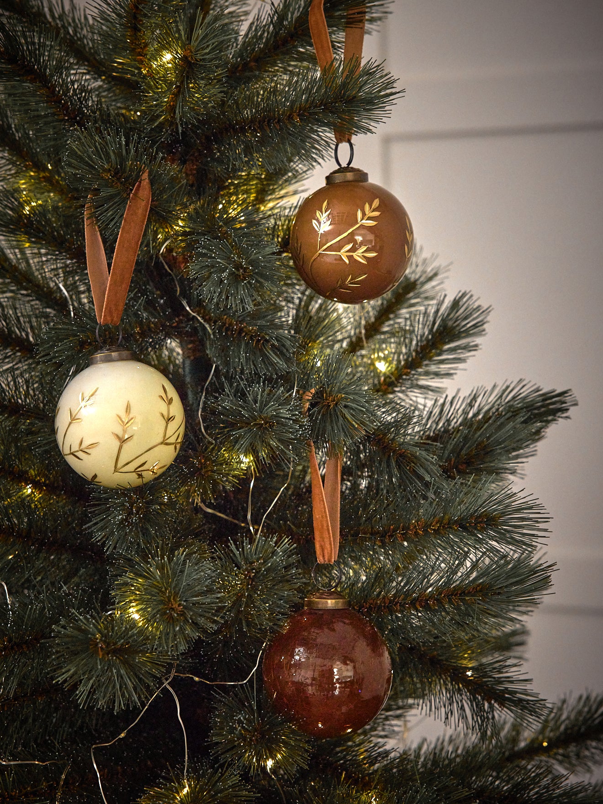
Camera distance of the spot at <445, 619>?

Roughly 64.3 cm.

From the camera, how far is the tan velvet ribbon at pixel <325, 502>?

Roughly 63.3 cm.

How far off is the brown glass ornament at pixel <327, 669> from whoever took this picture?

Roughly 58.9 cm.

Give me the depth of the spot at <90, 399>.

Roughly 57.8 cm.

